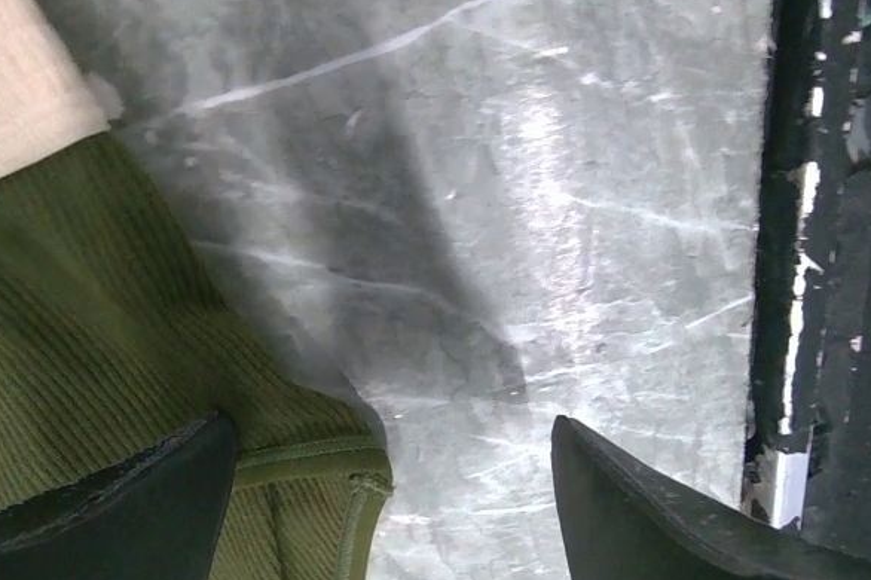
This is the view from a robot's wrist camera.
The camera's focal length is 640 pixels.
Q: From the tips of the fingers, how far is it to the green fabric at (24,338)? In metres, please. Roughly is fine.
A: 0.08 metres
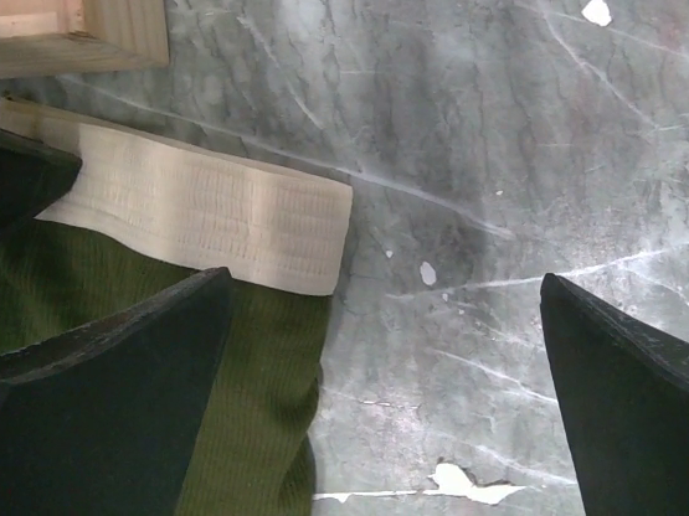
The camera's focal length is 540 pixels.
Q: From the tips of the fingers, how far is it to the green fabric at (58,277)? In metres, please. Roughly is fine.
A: 0.12 metres
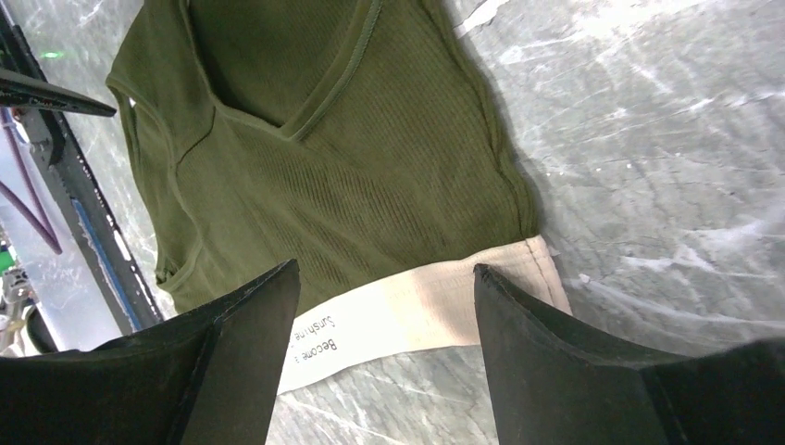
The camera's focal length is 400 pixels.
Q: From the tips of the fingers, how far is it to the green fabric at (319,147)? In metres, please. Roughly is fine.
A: 0.07 metres
